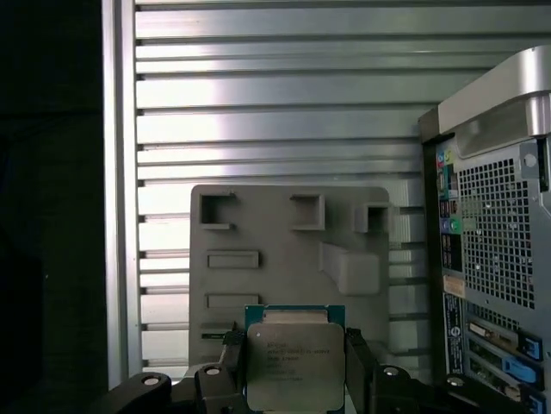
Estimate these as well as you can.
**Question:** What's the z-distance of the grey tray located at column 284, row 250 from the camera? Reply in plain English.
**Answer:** That's 374 millimetres.

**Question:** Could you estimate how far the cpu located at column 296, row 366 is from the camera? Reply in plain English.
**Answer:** I'd say 148 millimetres.

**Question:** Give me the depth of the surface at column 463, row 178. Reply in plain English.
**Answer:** Looks like 319 millimetres.

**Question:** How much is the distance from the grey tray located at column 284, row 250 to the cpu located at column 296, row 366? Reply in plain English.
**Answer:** About 228 millimetres apart.

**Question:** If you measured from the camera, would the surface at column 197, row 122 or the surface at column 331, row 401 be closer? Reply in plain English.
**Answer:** The surface at column 331, row 401 is nearer.

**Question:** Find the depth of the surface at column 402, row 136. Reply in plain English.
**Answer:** 387 millimetres or so.

